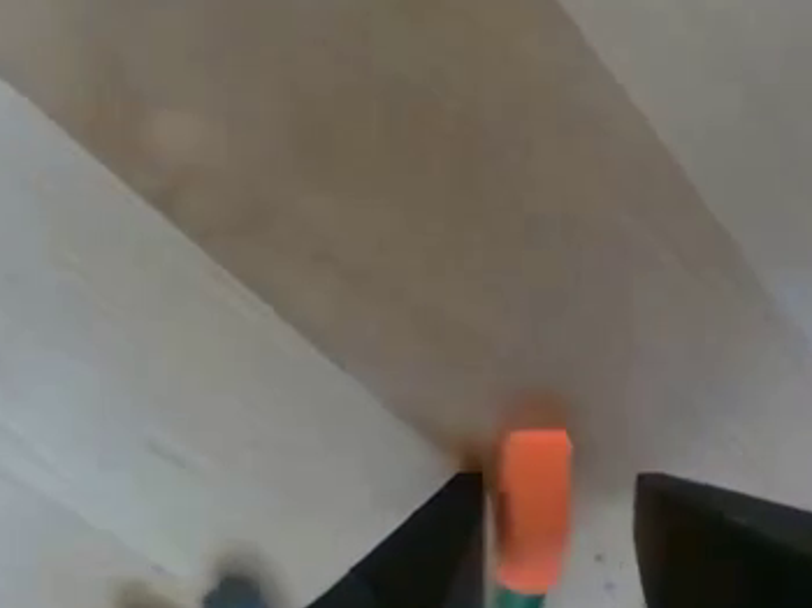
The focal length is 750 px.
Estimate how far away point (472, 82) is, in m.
0.084
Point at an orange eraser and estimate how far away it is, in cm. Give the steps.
Location: (537, 449)
Opposite edges: (498, 510), (568, 512)
Span in pixels = √((568 - 498)² + (512 - 510)²) = 70 px
Physical span ≈ 1.0 cm
Distance from the camera = focal length × physical span / span in pixels = 750 × 1.0 / 70 = 10.7 cm
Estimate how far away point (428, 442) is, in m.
0.109
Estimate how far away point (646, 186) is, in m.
0.092
